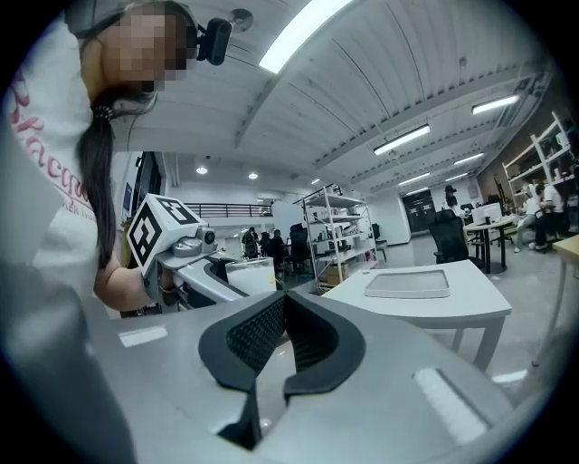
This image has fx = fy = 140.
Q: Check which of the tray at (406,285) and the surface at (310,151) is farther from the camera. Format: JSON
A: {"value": "surface at (310,151)"}
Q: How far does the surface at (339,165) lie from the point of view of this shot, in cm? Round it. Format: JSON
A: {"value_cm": 264}
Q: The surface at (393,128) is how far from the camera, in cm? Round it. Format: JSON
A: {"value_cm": 131}
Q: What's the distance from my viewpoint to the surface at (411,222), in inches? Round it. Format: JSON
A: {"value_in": 161}
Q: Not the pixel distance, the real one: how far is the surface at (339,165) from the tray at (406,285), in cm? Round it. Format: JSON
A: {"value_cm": 281}
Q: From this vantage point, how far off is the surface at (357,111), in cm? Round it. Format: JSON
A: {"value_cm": 127}
